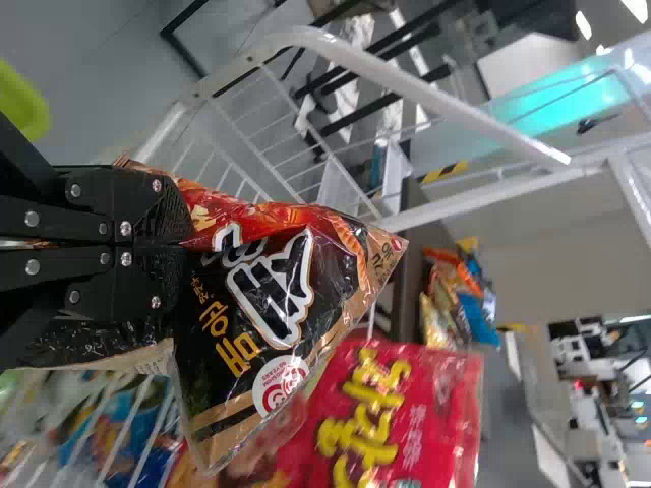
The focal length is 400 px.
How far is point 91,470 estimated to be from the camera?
35.9cm

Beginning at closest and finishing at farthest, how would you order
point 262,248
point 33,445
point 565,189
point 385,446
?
point 262,248 < point 385,446 < point 33,445 < point 565,189

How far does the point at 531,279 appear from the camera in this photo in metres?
1.999

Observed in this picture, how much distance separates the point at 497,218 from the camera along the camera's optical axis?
1840mm

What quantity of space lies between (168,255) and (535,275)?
6.979 feet

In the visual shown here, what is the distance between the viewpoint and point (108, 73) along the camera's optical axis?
1.407 metres

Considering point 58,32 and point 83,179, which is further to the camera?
point 58,32

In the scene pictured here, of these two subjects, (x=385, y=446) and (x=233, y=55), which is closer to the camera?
(x=385, y=446)

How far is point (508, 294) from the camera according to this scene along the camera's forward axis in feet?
6.972

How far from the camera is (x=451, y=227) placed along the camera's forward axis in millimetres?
1957

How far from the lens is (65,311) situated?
4.37 inches

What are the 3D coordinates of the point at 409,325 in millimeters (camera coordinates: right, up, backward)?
(225, -240, -1138)

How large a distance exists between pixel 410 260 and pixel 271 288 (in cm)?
113.8

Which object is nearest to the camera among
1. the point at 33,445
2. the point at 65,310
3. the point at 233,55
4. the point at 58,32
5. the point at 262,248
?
the point at 65,310

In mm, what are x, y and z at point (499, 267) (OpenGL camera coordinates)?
(858, -133, -2020)

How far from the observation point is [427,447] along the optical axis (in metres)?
0.274

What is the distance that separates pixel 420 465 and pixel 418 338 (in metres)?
0.919

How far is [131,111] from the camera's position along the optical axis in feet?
4.787

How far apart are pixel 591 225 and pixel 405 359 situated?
173.8cm

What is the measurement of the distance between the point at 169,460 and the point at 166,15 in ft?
6.099

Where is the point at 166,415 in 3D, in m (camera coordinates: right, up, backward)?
(-0.153, -0.163, -0.373)

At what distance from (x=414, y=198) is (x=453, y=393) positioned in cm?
125.6

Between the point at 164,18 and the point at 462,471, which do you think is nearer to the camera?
the point at 462,471
